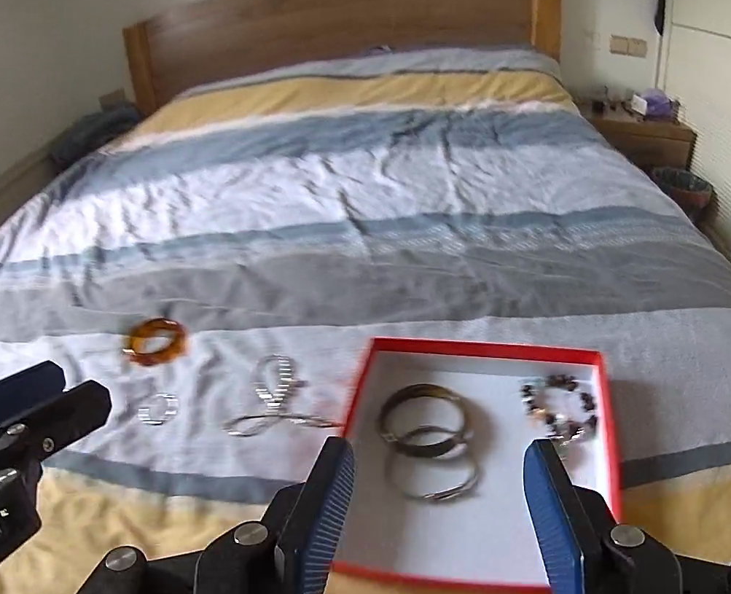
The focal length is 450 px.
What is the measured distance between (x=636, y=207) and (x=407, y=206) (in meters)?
0.38

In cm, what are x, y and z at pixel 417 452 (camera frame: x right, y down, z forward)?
(4.0, 12.2, 33.9)

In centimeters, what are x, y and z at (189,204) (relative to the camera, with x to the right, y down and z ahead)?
(-36.2, -19.0, 85.7)

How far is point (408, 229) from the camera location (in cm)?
63.7

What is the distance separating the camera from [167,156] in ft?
3.93

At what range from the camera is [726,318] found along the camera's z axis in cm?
39.6

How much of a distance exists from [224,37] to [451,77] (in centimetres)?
101.6

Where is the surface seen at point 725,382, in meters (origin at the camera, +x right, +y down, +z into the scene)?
(0.349, 0.078, 0.330)

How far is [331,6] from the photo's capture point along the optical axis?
4.998 ft

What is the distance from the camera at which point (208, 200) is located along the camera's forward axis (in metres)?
0.86

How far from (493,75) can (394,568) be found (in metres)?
1.42

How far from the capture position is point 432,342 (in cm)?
39.2

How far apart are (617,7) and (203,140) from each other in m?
1.69

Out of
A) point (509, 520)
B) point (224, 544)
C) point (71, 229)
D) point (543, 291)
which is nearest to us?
point (224, 544)

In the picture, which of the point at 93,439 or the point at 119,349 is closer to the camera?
the point at 93,439

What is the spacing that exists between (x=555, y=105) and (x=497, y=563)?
1.28 metres

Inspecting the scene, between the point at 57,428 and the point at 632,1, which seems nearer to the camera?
the point at 57,428

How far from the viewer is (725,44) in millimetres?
990

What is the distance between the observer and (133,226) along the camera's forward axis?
82.3cm

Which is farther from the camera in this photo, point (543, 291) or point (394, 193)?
point (394, 193)

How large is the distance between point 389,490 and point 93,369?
15.91 inches

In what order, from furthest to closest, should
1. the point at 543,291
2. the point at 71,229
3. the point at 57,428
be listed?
the point at 71,229 → the point at 543,291 → the point at 57,428

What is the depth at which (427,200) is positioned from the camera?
70.9cm
